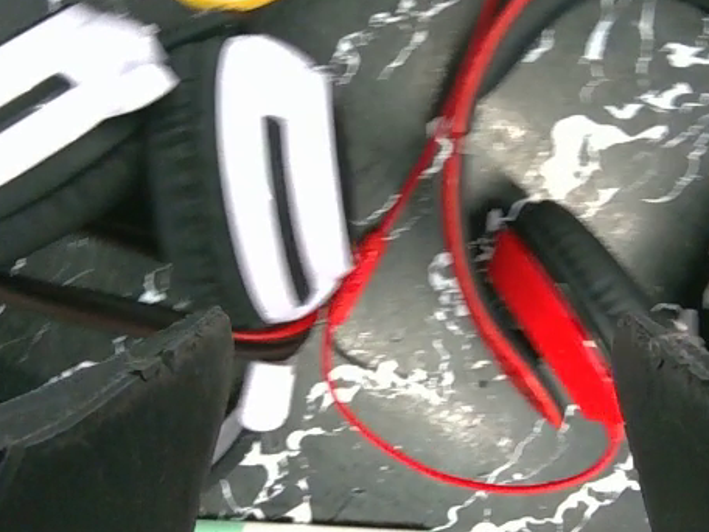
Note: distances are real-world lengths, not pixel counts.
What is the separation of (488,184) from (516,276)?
69mm

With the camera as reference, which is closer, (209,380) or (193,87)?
(209,380)

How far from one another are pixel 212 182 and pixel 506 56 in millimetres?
118

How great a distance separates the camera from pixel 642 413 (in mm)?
125

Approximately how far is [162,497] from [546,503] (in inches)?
10.14

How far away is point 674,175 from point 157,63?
21.7 centimetres

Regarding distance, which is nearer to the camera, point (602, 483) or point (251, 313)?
point (251, 313)

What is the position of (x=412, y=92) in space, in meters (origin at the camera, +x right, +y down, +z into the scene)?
(0.025, -0.073, 0.279)

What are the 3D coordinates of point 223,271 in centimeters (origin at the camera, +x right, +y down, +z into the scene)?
(-3.7, 0.1, 20.1)

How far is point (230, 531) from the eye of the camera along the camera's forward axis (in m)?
0.326

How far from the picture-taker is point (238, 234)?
195 mm

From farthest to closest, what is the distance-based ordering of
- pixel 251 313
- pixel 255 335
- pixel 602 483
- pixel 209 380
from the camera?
1. pixel 602 483
2. pixel 255 335
3. pixel 251 313
4. pixel 209 380

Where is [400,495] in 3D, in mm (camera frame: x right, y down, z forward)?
(23, 111, 328)

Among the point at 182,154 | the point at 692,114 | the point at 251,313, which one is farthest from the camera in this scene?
the point at 692,114

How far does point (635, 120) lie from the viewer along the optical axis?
0.279m

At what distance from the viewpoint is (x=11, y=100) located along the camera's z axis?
192mm

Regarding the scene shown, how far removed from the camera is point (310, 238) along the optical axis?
20.8cm

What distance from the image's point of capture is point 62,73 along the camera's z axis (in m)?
0.193

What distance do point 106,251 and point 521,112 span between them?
0.613ft

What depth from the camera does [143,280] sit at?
30.2cm

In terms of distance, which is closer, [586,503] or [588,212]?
[588,212]

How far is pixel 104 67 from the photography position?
0.633 feet

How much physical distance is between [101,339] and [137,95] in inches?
6.10
